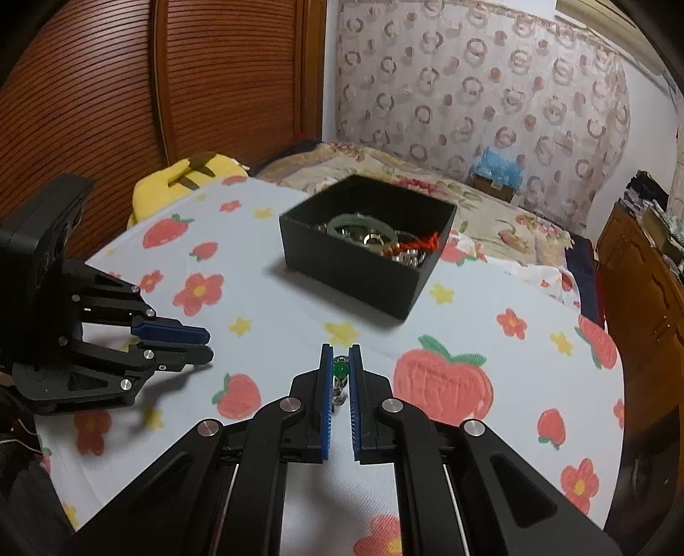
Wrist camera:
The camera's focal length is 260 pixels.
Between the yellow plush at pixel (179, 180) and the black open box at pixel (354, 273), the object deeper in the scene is the yellow plush.
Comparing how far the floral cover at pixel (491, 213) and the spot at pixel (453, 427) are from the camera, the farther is the floral cover at pixel (491, 213).
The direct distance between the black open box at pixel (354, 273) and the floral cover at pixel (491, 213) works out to 104.9 cm.
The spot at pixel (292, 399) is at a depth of 8.0 cm.
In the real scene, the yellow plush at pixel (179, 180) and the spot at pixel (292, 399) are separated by 74.8 cm, point to point.
